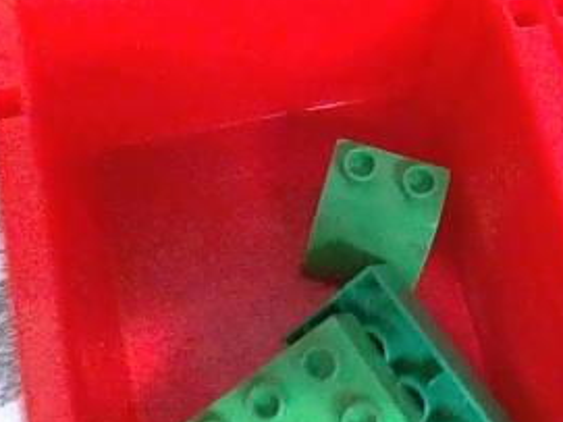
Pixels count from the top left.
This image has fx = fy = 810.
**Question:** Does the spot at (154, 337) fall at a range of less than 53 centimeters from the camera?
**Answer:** Yes

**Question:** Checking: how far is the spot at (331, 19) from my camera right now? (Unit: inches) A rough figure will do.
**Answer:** Around 8 inches.

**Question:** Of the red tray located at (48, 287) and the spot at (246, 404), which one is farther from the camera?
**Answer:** It would be the spot at (246, 404).

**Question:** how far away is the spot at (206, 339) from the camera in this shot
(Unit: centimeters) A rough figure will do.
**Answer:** Around 23 centimeters.

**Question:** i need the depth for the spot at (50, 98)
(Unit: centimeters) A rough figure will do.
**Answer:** The spot at (50, 98) sits about 19 centimeters away.

